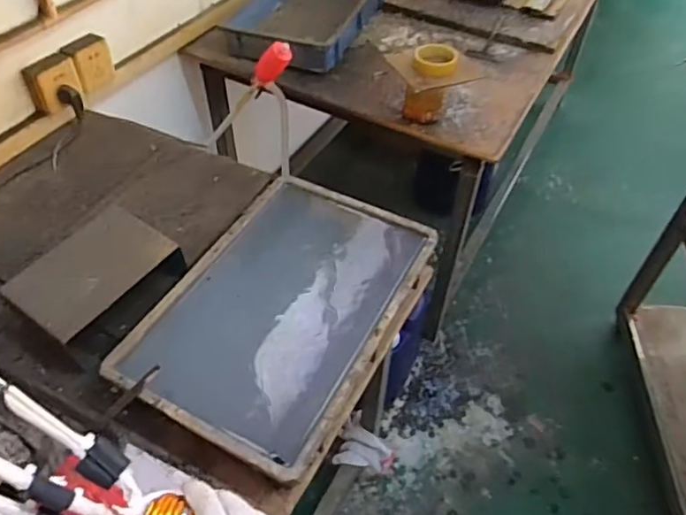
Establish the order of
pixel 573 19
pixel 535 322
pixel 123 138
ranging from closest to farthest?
pixel 123 138 < pixel 573 19 < pixel 535 322

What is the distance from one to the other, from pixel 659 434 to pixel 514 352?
46.7cm

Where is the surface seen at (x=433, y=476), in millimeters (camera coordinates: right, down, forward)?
(248, 597, 1527)

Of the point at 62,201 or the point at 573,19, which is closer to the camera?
the point at 62,201

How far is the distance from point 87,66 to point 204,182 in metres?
0.374

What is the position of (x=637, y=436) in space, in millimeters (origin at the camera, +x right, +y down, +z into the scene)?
(820, 498, 1549)

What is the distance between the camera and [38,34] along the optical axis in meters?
1.059

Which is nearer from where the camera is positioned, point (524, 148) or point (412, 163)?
point (412, 163)

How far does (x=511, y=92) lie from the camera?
1.296 meters

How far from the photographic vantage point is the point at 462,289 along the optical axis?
2.004 metres

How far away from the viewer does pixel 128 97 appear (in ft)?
4.312

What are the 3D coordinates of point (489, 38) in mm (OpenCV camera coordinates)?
(396, -591, 1509)

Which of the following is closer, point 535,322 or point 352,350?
point 352,350

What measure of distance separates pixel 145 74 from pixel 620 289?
1556 millimetres

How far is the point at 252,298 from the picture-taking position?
2.657ft

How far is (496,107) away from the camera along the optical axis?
4.151ft

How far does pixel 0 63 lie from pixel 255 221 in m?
0.581

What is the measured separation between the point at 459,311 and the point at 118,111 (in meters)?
1.254

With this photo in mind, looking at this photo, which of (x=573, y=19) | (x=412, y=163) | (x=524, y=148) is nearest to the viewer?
(x=573, y=19)

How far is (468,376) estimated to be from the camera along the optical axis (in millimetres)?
1750

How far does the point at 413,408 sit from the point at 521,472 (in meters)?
0.341

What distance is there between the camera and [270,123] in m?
1.837

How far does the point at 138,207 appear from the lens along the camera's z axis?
3.309 feet
